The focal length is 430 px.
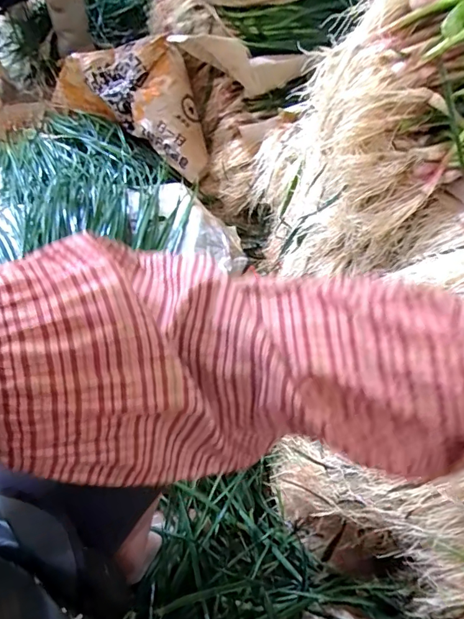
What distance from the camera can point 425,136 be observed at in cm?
54.7

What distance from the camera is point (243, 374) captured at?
0.202 metres

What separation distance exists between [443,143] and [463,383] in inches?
17.09

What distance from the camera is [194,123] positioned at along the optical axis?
1142mm

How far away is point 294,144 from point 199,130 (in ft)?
1.277

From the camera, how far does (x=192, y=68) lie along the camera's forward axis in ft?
4.022

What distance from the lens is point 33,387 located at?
6.60 inches

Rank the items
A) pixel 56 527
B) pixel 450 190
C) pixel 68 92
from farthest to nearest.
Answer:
1. pixel 68 92
2. pixel 450 190
3. pixel 56 527

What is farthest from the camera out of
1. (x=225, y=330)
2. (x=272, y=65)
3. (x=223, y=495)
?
(x=272, y=65)

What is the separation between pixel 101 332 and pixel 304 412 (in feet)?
0.308

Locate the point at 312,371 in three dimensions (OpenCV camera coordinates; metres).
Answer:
(0.033, 0.028, 0.186)

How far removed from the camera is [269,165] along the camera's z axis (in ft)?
3.071

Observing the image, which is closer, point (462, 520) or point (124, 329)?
point (124, 329)

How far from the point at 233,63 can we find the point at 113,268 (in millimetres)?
967

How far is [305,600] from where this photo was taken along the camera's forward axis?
0.580 m

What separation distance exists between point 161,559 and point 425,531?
1.294ft

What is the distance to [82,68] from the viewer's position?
1141 mm

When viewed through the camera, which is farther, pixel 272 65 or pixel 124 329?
pixel 272 65

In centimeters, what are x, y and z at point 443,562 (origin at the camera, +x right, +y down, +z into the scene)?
(20.1, 24.6, 42.0)

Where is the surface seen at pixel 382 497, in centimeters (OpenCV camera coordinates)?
(15.6, 20.2, 45.8)

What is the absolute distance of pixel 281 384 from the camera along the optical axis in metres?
0.187

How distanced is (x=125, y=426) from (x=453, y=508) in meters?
0.345
